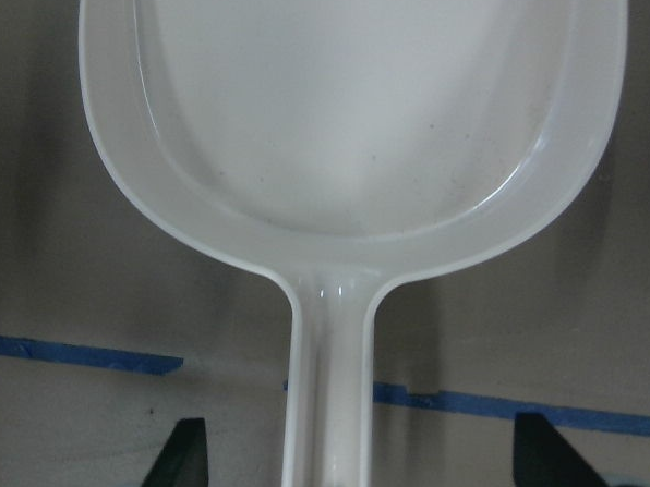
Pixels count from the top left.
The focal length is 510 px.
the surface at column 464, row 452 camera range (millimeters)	244
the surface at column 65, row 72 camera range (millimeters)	249
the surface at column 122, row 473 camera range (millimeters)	251
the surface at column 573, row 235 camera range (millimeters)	240
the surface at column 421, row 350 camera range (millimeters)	244
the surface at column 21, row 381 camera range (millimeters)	253
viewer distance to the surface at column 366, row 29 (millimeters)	241
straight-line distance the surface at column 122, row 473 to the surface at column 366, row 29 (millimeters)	248
